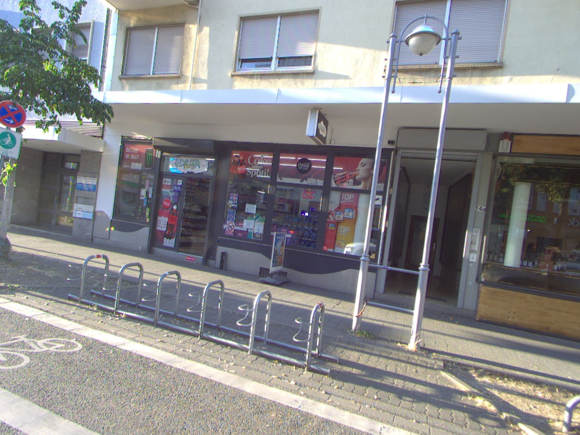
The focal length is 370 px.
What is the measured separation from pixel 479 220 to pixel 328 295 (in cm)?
340

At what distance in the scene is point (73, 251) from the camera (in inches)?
372

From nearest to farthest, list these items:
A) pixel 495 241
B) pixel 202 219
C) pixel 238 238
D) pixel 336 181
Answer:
pixel 336 181 → pixel 238 238 → pixel 495 241 → pixel 202 219

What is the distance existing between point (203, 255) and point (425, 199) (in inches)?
310

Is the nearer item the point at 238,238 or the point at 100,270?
the point at 100,270

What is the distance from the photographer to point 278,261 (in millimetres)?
8771

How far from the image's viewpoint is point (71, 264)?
775cm

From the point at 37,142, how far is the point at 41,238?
2.80m

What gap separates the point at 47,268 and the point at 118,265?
151cm

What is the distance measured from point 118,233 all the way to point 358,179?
23.9ft

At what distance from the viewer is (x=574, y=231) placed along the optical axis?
15.4 metres

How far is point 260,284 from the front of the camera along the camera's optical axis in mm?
8306

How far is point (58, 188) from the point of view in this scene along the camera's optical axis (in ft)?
43.3

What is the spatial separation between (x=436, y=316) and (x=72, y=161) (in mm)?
15569

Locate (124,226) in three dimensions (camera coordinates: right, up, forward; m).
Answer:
(-5.01, -0.27, 10.97)

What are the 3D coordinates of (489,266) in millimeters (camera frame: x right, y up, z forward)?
(3882, -927, 7465)

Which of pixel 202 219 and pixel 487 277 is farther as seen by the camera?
pixel 202 219

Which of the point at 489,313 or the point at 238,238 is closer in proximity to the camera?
the point at 489,313

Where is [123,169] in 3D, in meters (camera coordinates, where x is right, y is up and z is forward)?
(-5.06, 1.39, 11.04)

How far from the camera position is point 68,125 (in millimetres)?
11854

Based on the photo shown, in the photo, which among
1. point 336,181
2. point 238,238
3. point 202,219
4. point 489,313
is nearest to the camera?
point 489,313

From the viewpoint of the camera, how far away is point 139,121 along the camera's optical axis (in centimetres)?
1056

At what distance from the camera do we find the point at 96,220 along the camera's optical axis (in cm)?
1129
